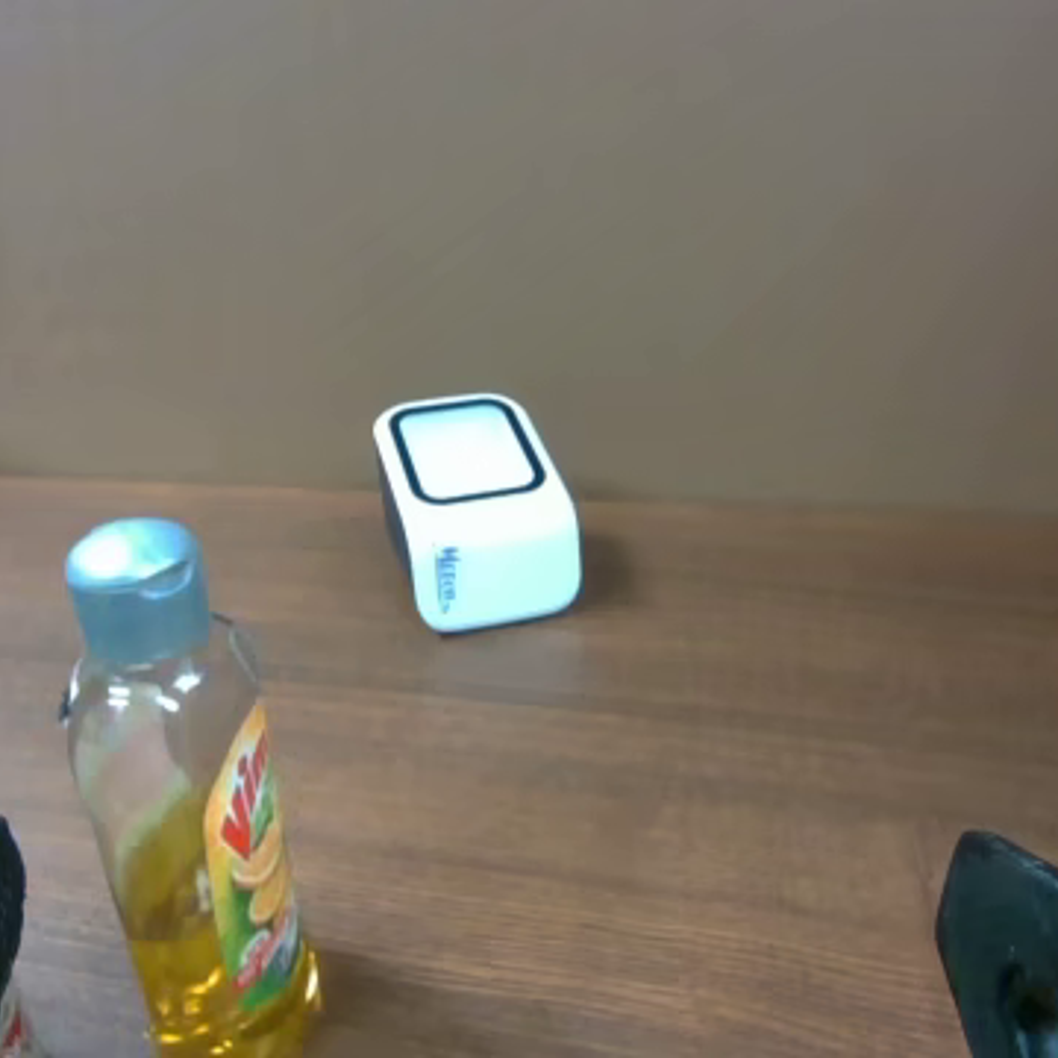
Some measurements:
In the picture, would the white barcode scanner at 480,509 be moved right or left to get to the bottle at 168,721? -> Left.
The bottle at 168,721 is the target. Does the white barcode scanner at 480,509 need to go farther from the camera or closer to it to reach it? Answer with one word. -> Closer.
Is the measured width of the white barcode scanner at 480,509 above 200 mm? Return a boolean. -> False
For reaching the bottle at 168,721, does the white barcode scanner at 480,509 go up or down in the picture? -> Down.
